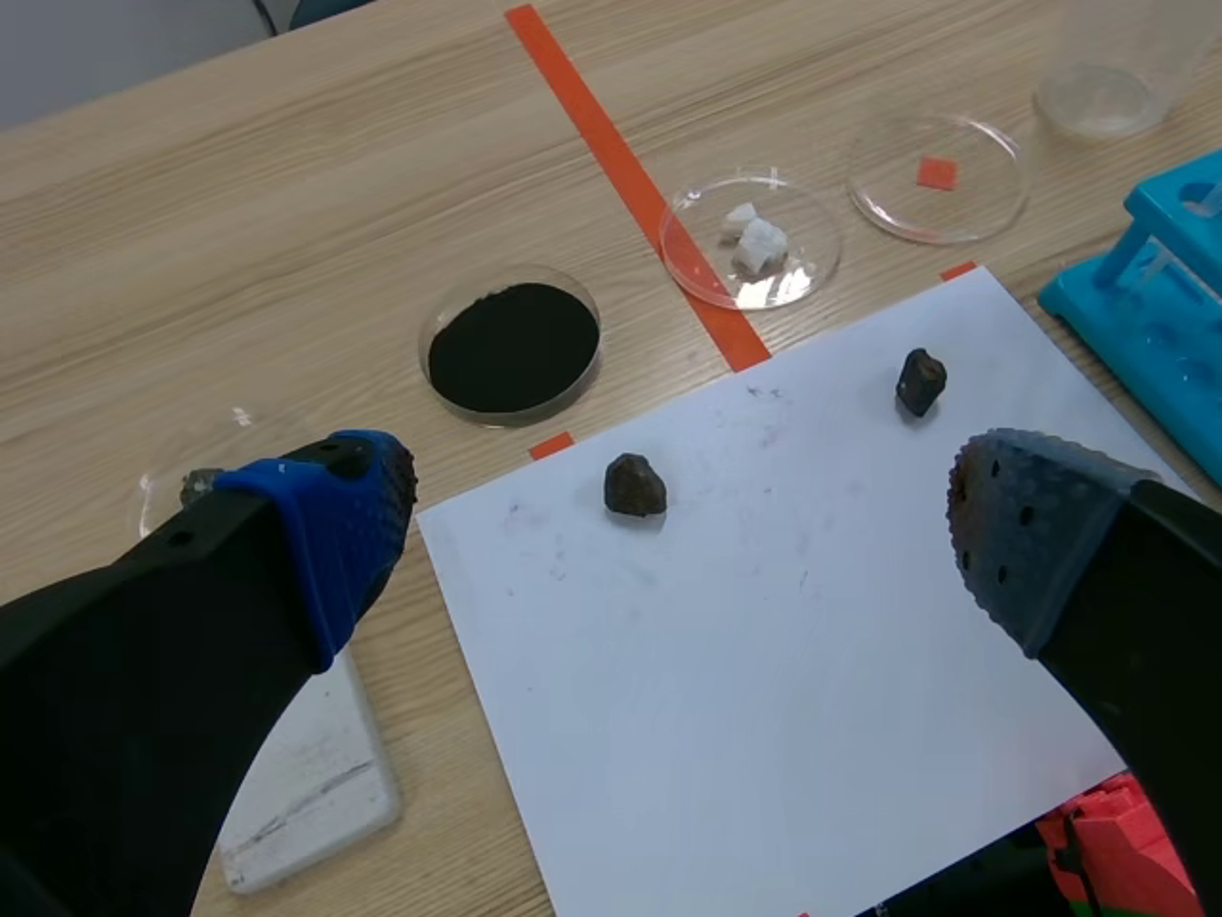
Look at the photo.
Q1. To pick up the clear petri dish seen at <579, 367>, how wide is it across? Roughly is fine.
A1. I'd put it at 92 millimetres.

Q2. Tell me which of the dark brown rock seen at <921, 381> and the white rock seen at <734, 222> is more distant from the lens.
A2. My answer is the white rock.

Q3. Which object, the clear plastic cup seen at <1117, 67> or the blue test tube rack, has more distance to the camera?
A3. That's the clear plastic cup.

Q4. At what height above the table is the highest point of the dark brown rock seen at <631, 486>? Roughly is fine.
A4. It reaches 21 millimetres.

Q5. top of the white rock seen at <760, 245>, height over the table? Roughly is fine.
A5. Its top is 16 millimetres up.

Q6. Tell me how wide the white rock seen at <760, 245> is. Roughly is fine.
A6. Close to 23 millimetres.

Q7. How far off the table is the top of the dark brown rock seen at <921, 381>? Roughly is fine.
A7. It reaches 22 millimetres.

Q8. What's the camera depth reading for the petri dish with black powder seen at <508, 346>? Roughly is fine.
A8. The depth is 371 millimetres.

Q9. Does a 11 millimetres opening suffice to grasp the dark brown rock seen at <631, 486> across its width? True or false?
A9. False.

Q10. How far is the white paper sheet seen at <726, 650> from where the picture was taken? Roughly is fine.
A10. 296 millimetres, roughly.

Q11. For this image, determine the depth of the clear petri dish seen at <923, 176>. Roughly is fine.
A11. The camera is 403 millimetres from the clear petri dish seen at <923, 176>.

